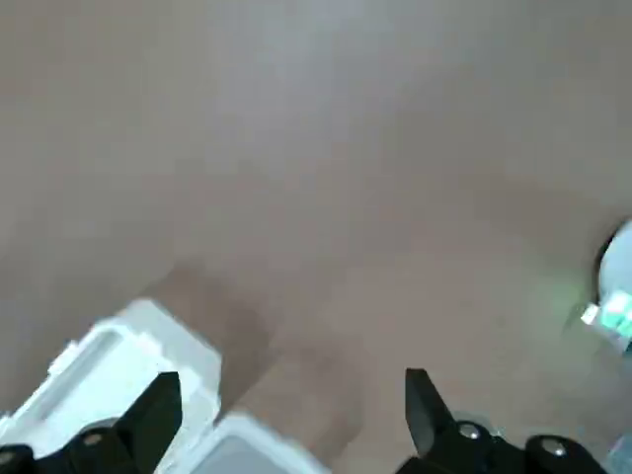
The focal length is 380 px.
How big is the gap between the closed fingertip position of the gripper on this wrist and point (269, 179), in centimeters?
33.0

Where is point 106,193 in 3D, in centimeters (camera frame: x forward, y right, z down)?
(43.7, -24.3, -5.3)

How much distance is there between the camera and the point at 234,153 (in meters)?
0.447

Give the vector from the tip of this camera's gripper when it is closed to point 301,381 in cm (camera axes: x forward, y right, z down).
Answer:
(35.0, -1.2, 13.5)

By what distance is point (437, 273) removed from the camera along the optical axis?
0.502 metres

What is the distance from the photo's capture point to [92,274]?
17.75 inches

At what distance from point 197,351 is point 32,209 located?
24.7 cm

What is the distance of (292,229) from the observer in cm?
47.1

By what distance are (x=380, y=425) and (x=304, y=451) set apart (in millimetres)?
111

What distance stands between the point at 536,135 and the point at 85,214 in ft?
1.843

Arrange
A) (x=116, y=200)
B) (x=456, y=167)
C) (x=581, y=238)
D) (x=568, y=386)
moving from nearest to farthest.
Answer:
1. (x=116, y=200)
2. (x=456, y=167)
3. (x=581, y=238)
4. (x=568, y=386)

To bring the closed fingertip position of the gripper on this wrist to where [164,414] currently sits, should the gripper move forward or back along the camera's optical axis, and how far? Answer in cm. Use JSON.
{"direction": "back", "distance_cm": 3.2}

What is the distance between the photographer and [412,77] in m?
0.457

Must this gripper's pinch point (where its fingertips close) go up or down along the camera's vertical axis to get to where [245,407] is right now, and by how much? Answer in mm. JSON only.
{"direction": "down", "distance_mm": 168}

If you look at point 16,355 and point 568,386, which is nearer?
point 16,355

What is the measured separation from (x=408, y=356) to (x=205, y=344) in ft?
0.874

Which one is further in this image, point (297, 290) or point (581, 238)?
point (581, 238)

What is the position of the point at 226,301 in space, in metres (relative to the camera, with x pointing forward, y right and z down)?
(0.476, -0.113, 0.078)

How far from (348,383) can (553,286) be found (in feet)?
1.026

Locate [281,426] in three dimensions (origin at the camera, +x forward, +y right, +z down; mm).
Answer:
(512, -48, 253)

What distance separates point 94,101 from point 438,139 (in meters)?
0.402

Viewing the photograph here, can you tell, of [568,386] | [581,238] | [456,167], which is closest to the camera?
[456,167]

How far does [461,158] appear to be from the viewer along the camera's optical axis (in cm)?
48.1

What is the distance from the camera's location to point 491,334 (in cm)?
52.6

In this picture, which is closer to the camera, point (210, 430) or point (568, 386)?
point (210, 430)

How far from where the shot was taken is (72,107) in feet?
1.371

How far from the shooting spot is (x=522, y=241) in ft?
1.670
